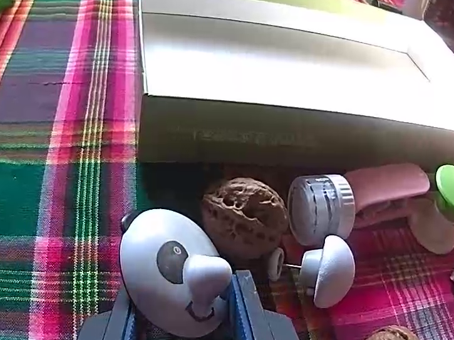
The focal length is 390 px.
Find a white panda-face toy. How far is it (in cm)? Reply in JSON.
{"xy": [177, 277], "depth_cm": 10.4}
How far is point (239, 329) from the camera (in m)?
0.10
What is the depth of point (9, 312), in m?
0.12
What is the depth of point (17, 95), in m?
0.18
